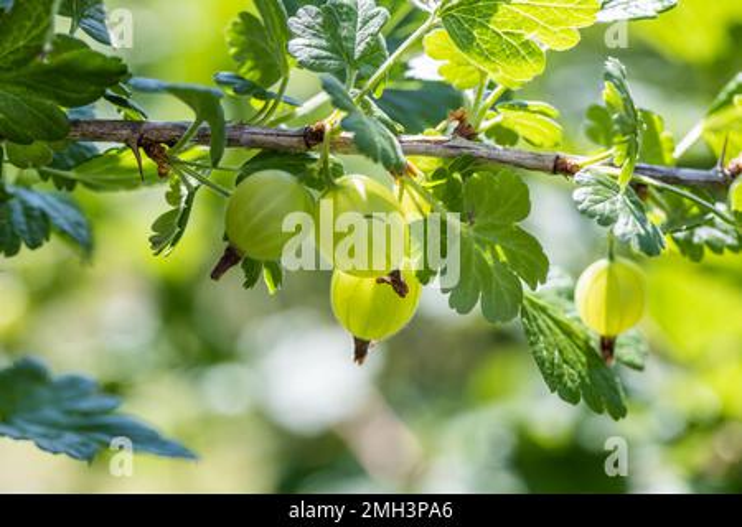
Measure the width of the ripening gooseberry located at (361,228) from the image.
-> 1.5 cm.
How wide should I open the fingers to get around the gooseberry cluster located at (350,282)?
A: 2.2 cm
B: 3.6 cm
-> B
